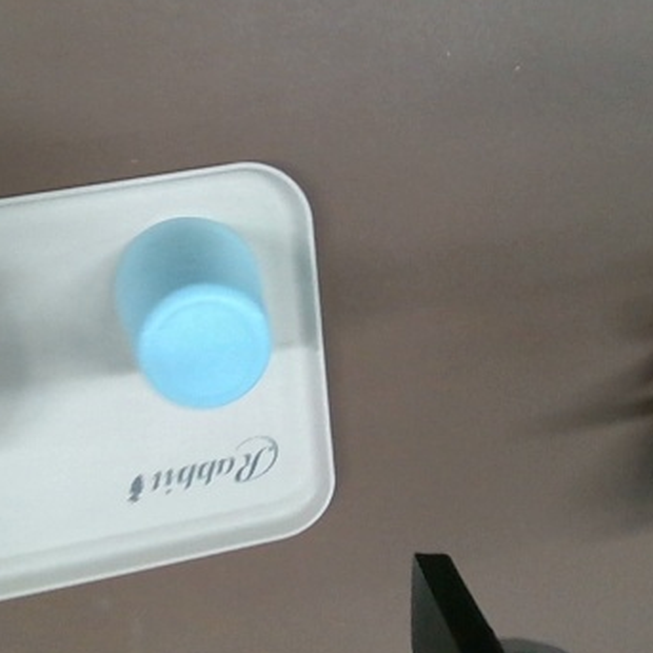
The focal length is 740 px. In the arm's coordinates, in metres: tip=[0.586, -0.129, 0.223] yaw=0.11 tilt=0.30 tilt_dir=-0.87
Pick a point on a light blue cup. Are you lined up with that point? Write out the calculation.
Light blue cup: at (189, 292)
Spot straight below the gripper: (158, 337)
Error right in the picture ~ 0.013 m
Error up in the picture ~ 0.018 m
Picture right, in the arm's axes = (cos(yaw), sin(yaw)) = (cos(0.11), sin(0.11)) = (0.994, 0.110)
Picture up, in the arm's axes = (-sin(yaw), cos(yaw)) = (-0.110, 0.994)
Move = error right * picture right + error up * picture up = 0.013 * (0.994, 0.110) + 0.018 * (-0.110, 0.994) = (0.011, 0.019) m
Target = tip + move = (0.586, -0.129) + (0.011, 0.019) = (0.597, -0.110) m
Distance to move = sqrt(0.011**2 + 0.019**2) = 0.022 m
Lined up (within 0.02 m)? 0.022 >= 0.02, so no
